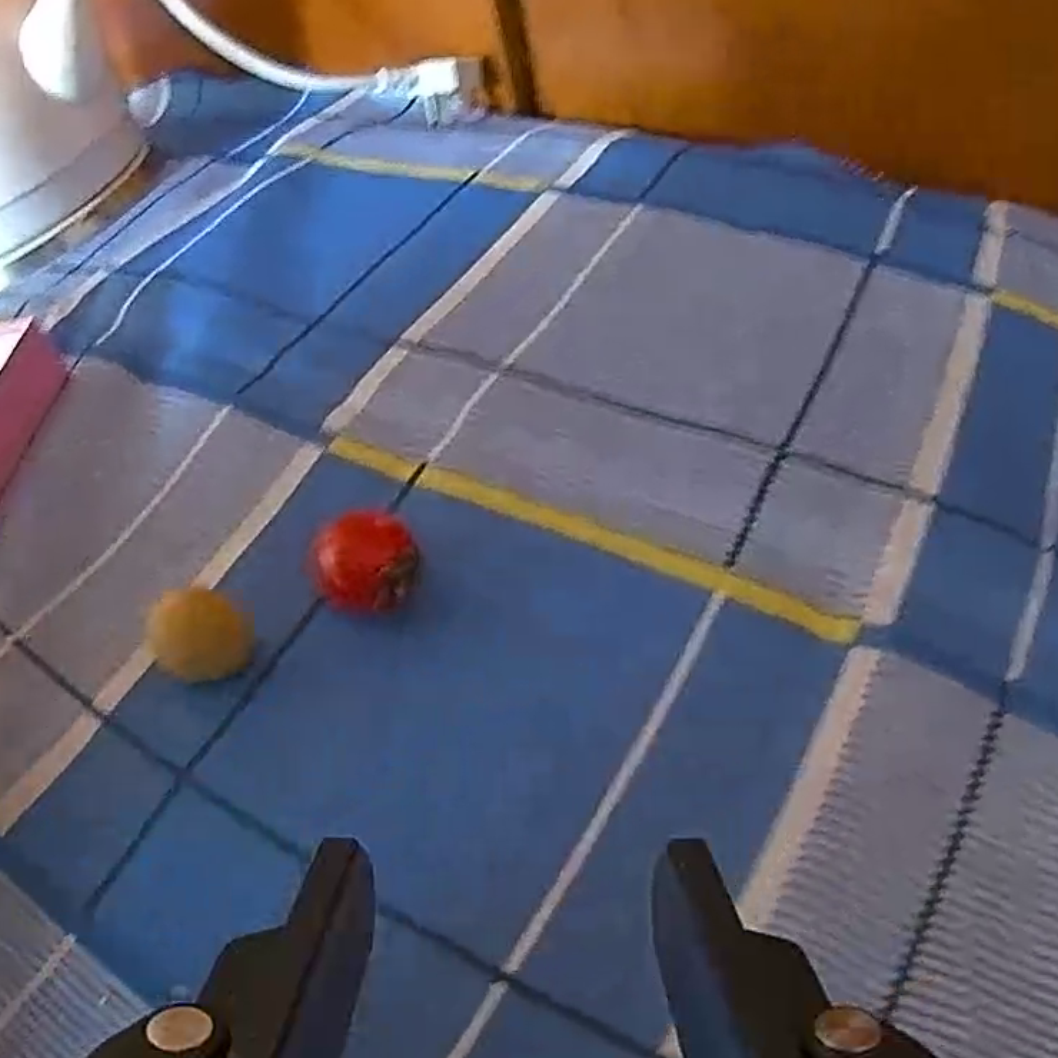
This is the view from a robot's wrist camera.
1. Based on the photo, is the red tomato at (366,554) too wide to grip with fingers that open to 1.6 centimeters? Yes or no?
Yes
2. From the camera's view, to reach the red tomato at (366,554), which way must the small yellow fruit at (199,638) travel horizontally?
Right
